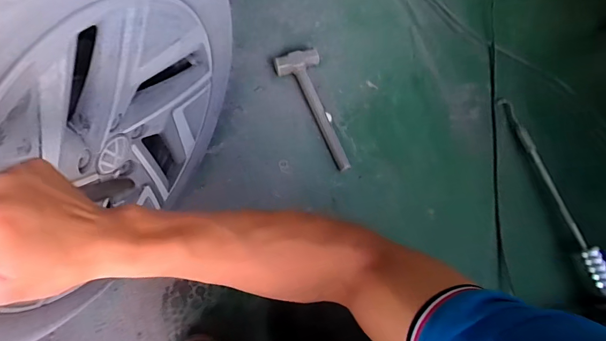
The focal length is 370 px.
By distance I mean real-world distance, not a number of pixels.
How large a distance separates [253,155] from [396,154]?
352 mm

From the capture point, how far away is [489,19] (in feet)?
3.364

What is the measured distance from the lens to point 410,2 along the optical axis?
3.401 feet

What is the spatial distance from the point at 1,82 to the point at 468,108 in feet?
3.077

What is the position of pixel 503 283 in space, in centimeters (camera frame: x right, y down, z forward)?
(45.4, 25.7, 84.1)

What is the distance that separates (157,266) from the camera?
0.287 meters

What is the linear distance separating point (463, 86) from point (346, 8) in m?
0.374

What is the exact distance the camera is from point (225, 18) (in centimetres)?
64.7

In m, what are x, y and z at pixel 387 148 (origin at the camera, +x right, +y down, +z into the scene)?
(0.209, -0.053, 0.925)

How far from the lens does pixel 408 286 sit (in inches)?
11.68

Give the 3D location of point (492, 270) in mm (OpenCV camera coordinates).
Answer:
(430, 227, 845)

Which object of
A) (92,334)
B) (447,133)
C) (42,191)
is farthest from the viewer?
(447,133)

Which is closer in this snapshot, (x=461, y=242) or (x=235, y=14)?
(x=461, y=242)

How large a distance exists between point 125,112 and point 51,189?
30.2 centimetres

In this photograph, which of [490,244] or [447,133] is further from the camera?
[447,133]

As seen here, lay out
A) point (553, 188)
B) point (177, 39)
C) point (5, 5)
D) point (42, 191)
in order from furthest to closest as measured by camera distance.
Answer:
point (553, 188), point (177, 39), point (5, 5), point (42, 191)

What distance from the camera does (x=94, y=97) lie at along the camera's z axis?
45.4cm

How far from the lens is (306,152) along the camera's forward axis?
0.913 meters

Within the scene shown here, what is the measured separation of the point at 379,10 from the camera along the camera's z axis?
3.403ft

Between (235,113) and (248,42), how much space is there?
0.653ft

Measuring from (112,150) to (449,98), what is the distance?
0.800 metres

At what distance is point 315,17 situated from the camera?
3.316 ft

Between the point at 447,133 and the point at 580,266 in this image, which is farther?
the point at 447,133
